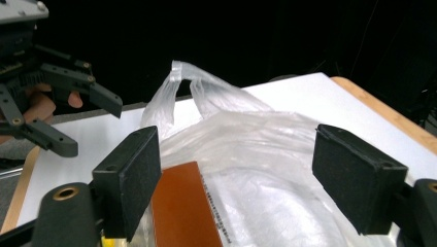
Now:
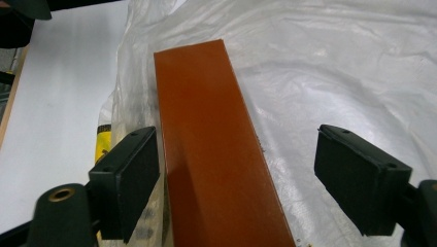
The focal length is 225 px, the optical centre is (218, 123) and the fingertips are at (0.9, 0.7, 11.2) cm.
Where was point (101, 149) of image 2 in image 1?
out of view
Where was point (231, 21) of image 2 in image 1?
[203, 146]
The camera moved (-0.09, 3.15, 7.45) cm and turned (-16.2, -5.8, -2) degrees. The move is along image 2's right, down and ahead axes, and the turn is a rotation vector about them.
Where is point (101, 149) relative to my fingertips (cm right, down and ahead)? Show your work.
In image 1: out of view, so can't triangulate
Depth ~ 14.8 cm
Right of the camera = (x - centre x) * depth / focal length = (101 - 218) * 14.8 / 225 = -7.7 cm
Down from the camera = (y - centre y) * depth / focal length = (149 - 123) * 14.8 / 225 = 1.7 cm
Offset = (right, down, depth) - fingertips = (-7.7, 1.7, 14.8) - (0.9, 0.7, 11.2) = (-8.6, 1.0, 3.6) cm
Is that point where the fingertips would close? no
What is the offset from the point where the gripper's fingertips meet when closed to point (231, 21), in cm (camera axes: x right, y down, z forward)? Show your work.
In image 1: (203, 146)
Lens distortion: small
Corrected for the turn = (203, 146) rotated by (16.2, 5.8, 2) degrees = (226, 82)
Parallax in y = 82 - 21 = 61 px
Pixels from centre = 82 - 123 = -41 px
Depth = (focal length * move down - pixels from centre * move ahead) / parallax = (225 * 3.15 - (-41) * 7.45) / 61 = (708.75 - (-305.45)) / 61 = 1014.2 / 61 = 16.6 cm
Right of the camera = (x - centre x) * depth / focal length = (231 - 218) * 16.6 / 225 = 1.0 cm
Down from the camera = (y - centre y) * depth / focal length = (21 - 123) * 16.6 / 225 = -7.5 cm
Offset = (right, down, depth) - fingertips = (1.0, -7.5, 16.6) - (0.9, 0.7, 11.2) = (0.1, -8.2, 5.4) cm
Is that point where the fingertips would close? no
